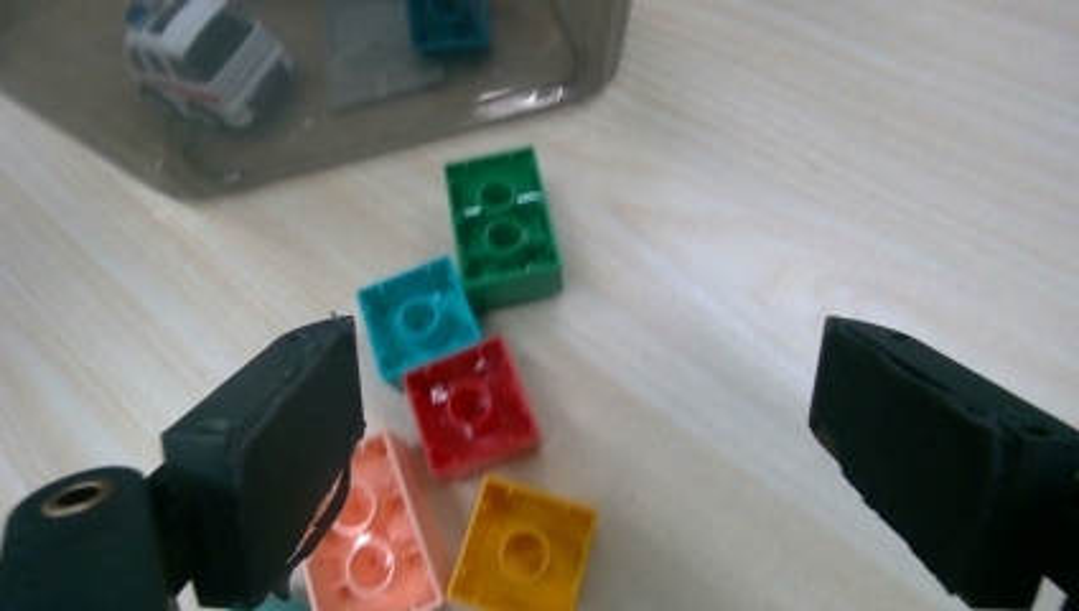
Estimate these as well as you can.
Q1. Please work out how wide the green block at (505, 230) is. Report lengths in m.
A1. 0.031

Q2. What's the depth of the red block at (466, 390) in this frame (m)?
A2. 0.161

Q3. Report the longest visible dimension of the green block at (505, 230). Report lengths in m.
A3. 0.052

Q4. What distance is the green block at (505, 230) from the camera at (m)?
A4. 0.181

